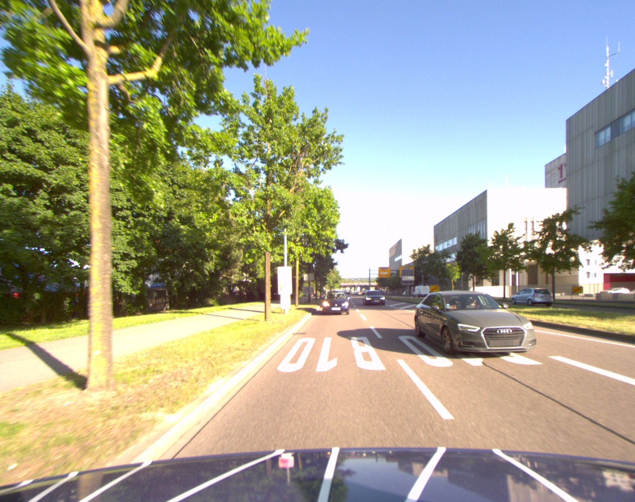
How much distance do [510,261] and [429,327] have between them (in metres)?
43.2

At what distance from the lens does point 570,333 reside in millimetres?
9136

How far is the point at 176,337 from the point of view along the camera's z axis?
1036cm

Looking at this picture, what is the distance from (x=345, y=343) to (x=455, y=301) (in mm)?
3586

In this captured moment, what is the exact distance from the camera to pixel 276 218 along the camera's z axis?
17.8m

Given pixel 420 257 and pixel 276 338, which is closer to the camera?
pixel 276 338

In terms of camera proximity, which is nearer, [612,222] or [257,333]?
[257,333]

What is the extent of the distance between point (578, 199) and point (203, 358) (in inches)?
1874

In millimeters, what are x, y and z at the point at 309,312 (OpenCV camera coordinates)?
(-442, 3966, 19586)

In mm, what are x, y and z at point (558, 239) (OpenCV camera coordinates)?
(26834, -1270, 33613)

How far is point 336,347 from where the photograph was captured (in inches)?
340

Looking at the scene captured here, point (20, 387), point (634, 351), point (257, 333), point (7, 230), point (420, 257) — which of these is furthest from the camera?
point (420, 257)

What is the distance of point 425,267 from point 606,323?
6947cm

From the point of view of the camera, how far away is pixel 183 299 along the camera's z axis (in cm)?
3169

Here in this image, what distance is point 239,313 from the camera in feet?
63.3

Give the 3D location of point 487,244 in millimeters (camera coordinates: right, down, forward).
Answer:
(28587, -886, 51333)

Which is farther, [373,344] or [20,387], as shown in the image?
[373,344]

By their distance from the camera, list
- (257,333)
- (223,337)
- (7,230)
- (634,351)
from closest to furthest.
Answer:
(634,351) → (223,337) → (257,333) → (7,230)

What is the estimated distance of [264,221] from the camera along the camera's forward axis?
52.2 feet

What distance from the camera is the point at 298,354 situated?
7.83m

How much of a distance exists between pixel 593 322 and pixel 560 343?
4.47m

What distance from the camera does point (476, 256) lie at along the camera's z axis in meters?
53.0

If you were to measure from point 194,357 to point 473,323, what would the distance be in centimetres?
662
